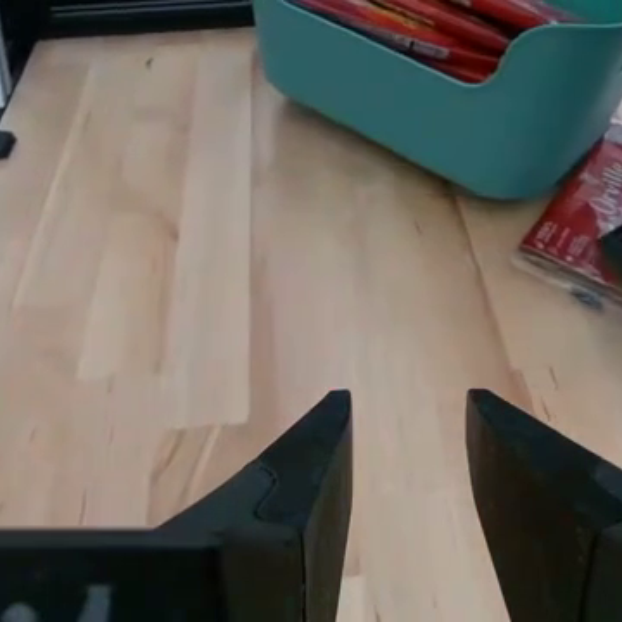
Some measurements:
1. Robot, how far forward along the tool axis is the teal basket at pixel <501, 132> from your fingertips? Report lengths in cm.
I'd say 23.3 centimeters.
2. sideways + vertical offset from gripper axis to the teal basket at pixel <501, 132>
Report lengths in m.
Go 0.067 meters to the right and 0.042 meters up.
